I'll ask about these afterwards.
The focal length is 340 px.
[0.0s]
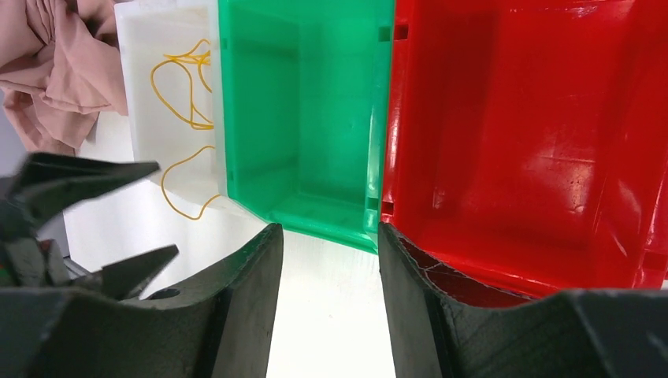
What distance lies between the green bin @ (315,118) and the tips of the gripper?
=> 16.1 cm
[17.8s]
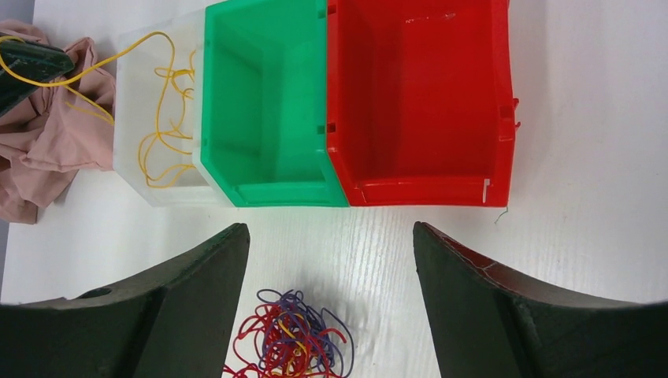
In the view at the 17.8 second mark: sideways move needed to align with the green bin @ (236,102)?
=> 9.0 cm to the left
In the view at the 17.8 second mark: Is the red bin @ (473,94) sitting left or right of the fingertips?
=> right
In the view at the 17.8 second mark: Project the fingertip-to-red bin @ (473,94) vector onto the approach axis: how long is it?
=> 15.6 cm
